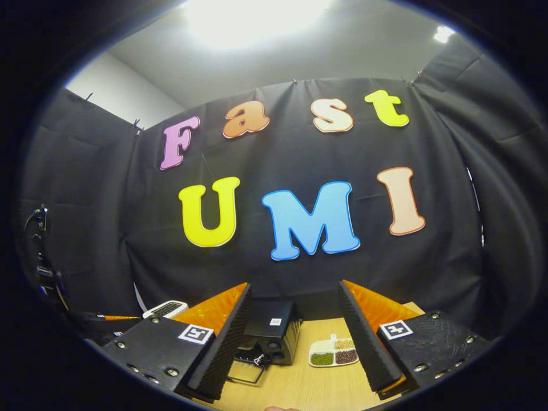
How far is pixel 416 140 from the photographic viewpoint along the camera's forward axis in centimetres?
62.3

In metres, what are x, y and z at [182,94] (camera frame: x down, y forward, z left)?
(-1.696, 1.806, 1.283)

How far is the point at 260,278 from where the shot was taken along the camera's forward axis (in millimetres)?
683

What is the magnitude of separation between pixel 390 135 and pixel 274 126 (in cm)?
54.4

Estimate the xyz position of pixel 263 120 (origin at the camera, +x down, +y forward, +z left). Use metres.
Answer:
(-0.465, 0.795, 0.059)

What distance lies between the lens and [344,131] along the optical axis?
2.324 ft

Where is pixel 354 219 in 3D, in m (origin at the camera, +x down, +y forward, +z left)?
(0.060, 0.647, -0.304)

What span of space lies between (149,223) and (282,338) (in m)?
0.888

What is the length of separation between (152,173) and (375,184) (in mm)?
1136

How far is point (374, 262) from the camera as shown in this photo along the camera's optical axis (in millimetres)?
602

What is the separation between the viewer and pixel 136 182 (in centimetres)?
85.8

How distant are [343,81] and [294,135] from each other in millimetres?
554

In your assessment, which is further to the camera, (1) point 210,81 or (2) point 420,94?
(1) point 210,81

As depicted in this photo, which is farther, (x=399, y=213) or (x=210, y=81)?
(x=210, y=81)

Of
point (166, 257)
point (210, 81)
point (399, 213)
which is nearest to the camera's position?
point (399, 213)

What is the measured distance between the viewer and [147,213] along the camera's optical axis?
83.8cm

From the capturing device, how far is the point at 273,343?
13.47 inches

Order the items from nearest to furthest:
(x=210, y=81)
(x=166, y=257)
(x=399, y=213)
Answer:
(x=399, y=213), (x=166, y=257), (x=210, y=81)

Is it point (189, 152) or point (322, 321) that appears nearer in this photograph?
point (322, 321)

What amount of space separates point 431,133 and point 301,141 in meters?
0.700

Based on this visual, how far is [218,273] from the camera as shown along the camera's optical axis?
719 millimetres

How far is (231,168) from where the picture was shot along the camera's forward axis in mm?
784

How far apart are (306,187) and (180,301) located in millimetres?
862
